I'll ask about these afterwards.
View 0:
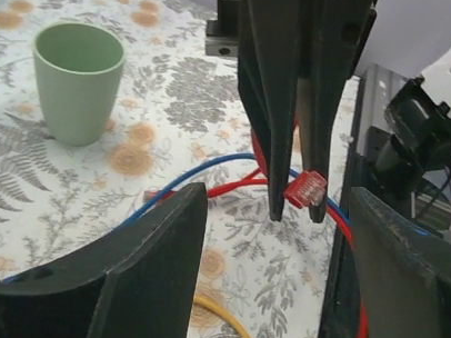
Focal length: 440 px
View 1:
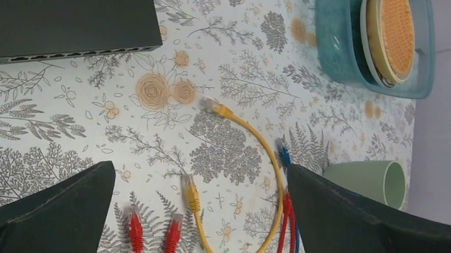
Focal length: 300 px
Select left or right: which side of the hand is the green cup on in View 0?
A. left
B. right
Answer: A. left
